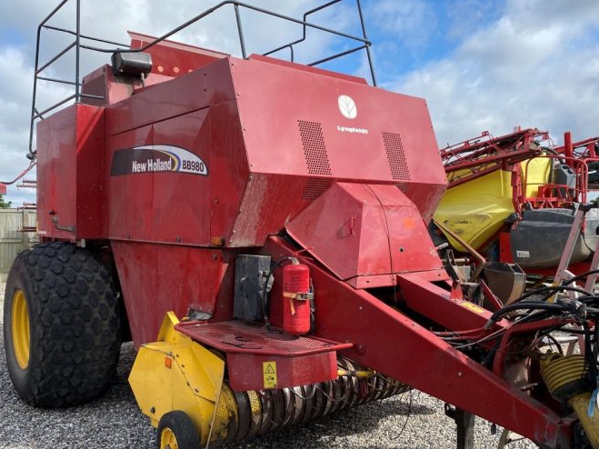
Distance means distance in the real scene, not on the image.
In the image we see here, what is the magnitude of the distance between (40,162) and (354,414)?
3.63 meters

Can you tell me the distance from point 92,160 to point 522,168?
6.78 metres

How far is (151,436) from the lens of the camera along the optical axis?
3810mm

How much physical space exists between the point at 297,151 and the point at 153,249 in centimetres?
138

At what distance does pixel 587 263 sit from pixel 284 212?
6379 millimetres

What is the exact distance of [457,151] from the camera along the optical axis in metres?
10.1

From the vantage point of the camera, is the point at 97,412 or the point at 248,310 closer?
the point at 248,310

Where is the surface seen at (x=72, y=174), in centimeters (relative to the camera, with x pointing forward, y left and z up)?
(461, 187, 41)

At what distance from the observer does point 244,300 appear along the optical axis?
3.39m

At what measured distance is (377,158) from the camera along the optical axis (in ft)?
12.6

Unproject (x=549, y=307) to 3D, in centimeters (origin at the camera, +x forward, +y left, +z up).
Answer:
(238, -105, -35)

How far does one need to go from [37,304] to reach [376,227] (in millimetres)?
2651

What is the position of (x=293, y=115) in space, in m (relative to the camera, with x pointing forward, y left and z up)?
(3.46, 0.04, 0.67)

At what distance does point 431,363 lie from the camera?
269 cm

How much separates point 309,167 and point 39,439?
262cm

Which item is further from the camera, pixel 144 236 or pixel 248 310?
pixel 144 236

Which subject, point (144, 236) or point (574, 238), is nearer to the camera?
point (574, 238)

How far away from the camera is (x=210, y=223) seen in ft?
11.3

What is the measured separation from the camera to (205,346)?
3194 mm

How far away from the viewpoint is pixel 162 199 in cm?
391

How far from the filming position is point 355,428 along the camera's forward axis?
4.02 metres
